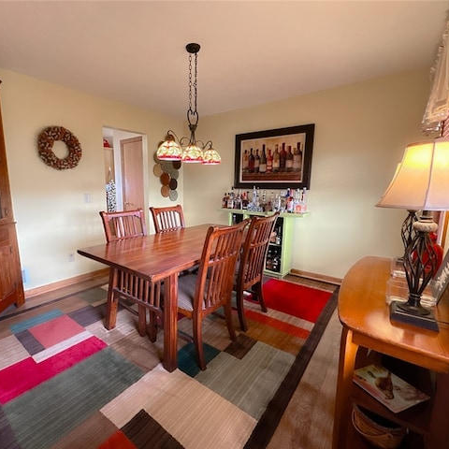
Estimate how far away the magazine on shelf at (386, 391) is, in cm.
102.4
